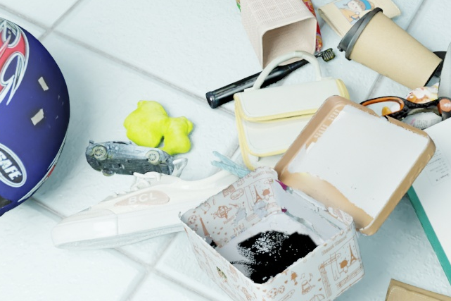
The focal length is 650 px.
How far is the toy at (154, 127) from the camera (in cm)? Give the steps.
Edges: (123, 123), (191, 142)
Physical size across the view ≈ 9.8 cm
Size in pixels = sqrt((191 - 123)^2 + (142 - 123)^2) = 71 px
Distance = focal length * physical size / size in pixels = 650 * 9.8 / 71 = 89.7 cm
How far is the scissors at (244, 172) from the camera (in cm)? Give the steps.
Edges: (213, 152), (287, 188)
Physical size across the view ≈ 10.5 cm
Size in pixels = sqrt((287 - 213)^2 + (188 - 152)^2) = 82 px
Distance = focal length * physical size / size in pixels = 650 * 10.5 / 82 = 83.2 cm
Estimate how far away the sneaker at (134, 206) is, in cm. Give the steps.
Edges: (54, 226), (238, 178)
Physical size across the view ≈ 23.7 cm
Size in pixels = sqrt((238 - 54)^2 + (226 - 178)^2) = 190 px
Distance = focal length * physical size / size in pixels = 650 * 23.7 / 190 = 81.1 cm
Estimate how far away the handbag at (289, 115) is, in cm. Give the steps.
Edges: (245, 165), (340, 80)
Physical size across the view ≈ 18.0 cm
Size in pixels = sqrt((340 - 245)^2 + (165 - 80)^2) = 127 px
Distance = focal length * physical size / size in pixels = 650 * 18.0 / 127 = 92.1 cm
